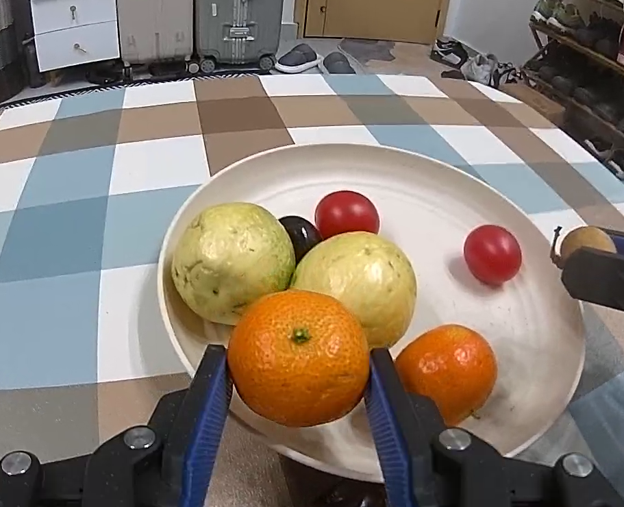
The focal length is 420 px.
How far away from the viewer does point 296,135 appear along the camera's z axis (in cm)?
31.2

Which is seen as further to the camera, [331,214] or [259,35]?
[259,35]

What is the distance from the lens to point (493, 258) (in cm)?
21.4

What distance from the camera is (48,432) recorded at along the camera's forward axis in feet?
0.440

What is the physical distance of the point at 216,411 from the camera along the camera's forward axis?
0.322 feet

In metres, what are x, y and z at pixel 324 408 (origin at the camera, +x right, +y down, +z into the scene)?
(0.003, 0.040, 0.103)

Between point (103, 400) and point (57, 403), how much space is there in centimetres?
2.1

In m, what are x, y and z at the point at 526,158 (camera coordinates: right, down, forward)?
(0.194, -0.085, 0.339)

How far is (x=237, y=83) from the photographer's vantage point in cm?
38.2

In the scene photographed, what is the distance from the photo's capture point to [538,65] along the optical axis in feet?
5.865

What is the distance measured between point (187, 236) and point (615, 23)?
1.992 metres

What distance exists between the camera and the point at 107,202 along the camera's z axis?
24.0cm

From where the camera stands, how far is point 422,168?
259mm

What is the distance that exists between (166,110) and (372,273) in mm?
268

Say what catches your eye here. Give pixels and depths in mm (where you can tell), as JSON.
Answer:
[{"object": "checked tablecloth", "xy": [34, 229], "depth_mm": 216}, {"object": "dark plum", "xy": [299, 236]}, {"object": "orange", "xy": [446, 371], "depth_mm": 140}, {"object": "cream plate", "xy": [446, 181], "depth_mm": 256}, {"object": "shoe rack", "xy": [616, 24], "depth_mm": 1242}, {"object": "brown round fruit", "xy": [587, 242]}]

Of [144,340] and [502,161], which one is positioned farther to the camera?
[502,161]

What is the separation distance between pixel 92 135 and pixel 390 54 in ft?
8.845

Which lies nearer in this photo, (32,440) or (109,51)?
(32,440)
